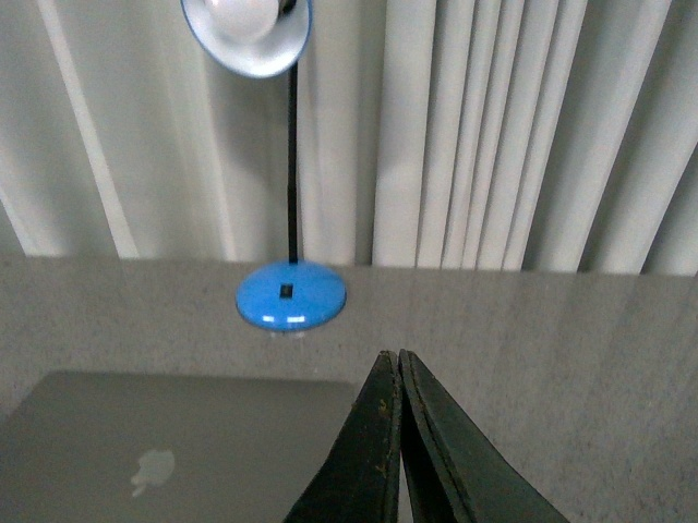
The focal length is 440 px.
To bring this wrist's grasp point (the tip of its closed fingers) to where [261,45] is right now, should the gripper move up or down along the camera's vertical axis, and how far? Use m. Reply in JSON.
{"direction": "up", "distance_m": 0.220}

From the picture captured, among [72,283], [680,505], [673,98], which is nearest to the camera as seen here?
[680,505]

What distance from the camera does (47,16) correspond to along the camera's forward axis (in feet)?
1.529

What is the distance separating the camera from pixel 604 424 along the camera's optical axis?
0.394 metres

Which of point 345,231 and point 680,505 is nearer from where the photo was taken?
point 680,505

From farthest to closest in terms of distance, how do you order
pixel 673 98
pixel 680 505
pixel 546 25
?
pixel 673 98 → pixel 546 25 → pixel 680 505

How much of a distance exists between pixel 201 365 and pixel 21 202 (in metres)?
0.393

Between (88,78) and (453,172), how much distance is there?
1.479ft

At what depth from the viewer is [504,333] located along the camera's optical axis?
1.660 ft

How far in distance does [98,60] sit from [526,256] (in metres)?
0.620

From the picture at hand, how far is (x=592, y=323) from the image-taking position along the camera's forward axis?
523 millimetres

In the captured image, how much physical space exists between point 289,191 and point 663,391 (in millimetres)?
454

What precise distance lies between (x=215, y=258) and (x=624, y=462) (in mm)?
566

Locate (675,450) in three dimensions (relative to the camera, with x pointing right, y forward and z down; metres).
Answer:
(0.281, 0.371, 0.159)

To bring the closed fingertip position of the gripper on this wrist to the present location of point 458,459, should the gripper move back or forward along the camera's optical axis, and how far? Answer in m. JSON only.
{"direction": "back", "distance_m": 0.035}

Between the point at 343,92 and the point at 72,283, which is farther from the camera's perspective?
the point at 72,283

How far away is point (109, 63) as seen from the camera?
50.9cm

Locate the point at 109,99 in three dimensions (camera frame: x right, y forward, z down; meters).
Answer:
(-0.293, 0.526, -0.205)

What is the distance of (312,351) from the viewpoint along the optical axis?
47.9 cm

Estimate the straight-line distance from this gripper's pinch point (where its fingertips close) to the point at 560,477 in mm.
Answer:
333

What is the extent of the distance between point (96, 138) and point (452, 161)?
44.5 cm

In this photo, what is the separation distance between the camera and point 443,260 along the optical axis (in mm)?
631

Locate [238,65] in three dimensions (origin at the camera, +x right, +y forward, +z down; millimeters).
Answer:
(-102, 397, -185)

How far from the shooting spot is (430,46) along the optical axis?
0.458 meters

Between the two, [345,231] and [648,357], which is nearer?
[648,357]

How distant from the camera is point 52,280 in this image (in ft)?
1.974

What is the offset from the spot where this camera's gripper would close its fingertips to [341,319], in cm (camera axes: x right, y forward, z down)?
(-1.7, 42.6, 4.2)
